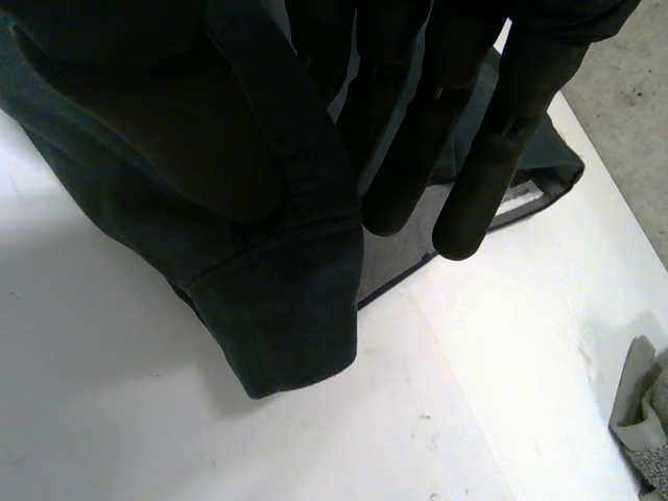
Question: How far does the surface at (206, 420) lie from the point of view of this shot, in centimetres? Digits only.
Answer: 14.4

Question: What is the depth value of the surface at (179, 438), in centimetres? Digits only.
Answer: 13.7

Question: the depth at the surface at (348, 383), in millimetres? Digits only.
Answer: 183

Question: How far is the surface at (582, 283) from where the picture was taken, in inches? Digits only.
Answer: 14.8

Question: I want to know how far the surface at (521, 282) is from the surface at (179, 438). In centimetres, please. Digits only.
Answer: 26.2

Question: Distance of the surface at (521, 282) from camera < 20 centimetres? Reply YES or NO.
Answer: NO

